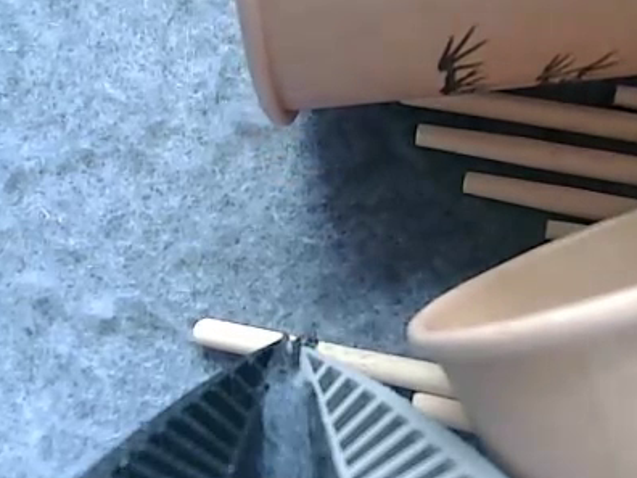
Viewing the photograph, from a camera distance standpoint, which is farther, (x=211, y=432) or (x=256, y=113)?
(x=256, y=113)

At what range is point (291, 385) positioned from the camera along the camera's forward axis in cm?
13.8

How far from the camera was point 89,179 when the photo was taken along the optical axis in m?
0.154

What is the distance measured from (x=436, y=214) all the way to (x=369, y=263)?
0.016 m

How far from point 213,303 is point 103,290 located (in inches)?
0.92

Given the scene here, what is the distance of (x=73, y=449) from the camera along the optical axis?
143 mm

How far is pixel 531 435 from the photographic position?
8.1 cm

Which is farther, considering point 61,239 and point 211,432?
point 61,239

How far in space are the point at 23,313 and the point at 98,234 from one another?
0.023 meters

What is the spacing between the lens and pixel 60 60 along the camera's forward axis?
0.162m

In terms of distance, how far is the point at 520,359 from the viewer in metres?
0.078

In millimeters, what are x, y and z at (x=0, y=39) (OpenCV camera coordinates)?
(-72, -45, 167)

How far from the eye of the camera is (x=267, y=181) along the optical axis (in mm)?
147

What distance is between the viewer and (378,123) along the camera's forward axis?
14.5 cm

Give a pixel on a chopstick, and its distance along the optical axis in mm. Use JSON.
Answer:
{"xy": [237, 333], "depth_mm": 138}

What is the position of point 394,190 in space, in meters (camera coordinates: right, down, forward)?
(0.015, -0.009, 0.142)

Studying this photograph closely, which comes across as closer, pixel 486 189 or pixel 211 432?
pixel 211 432

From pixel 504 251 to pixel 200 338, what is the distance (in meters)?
0.060
